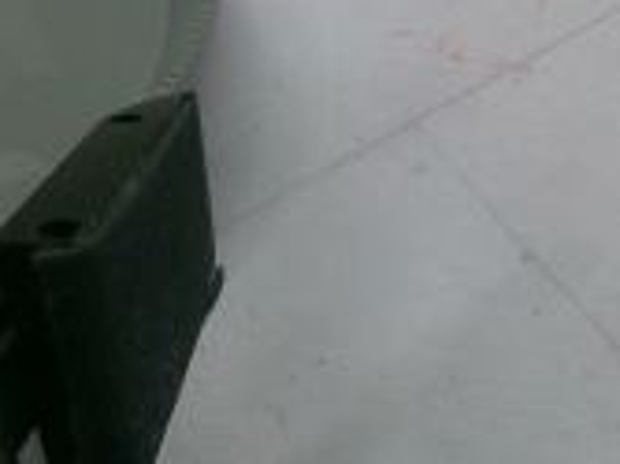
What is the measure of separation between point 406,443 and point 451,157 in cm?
6.7

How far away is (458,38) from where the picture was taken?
201mm

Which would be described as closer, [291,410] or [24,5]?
[291,410]

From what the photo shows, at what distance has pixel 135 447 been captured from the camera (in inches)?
3.38

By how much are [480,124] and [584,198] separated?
0.030 m

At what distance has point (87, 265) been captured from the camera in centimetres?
7.8

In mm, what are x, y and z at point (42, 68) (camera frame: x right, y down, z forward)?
(-64, -40, 206)

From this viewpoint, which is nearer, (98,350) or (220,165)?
(98,350)

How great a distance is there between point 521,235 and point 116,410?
109 millimetres

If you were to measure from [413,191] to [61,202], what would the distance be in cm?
10.5

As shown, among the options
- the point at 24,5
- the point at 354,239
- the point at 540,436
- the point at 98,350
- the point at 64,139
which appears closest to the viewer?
the point at 98,350

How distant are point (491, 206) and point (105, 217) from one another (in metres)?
0.110

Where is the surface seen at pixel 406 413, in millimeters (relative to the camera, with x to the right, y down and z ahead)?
(19, 34, 152)

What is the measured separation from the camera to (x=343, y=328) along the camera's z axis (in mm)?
163

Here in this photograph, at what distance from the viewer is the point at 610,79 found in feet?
0.623

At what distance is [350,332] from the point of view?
16.2 centimetres

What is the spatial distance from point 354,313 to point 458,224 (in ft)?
0.100

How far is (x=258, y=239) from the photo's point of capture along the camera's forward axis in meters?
0.175

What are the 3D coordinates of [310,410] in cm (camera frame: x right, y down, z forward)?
(0.1, 3.4, 15.5)

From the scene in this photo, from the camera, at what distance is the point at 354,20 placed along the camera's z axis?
20.7cm

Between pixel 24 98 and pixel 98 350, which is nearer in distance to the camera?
pixel 98 350

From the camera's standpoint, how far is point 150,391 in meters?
0.090

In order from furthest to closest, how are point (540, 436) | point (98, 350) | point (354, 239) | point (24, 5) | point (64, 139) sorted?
1. point (24, 5)
2. point (64, 139)
3. point (354, 239)
4. point (540, 436)
5. point (98, 350)
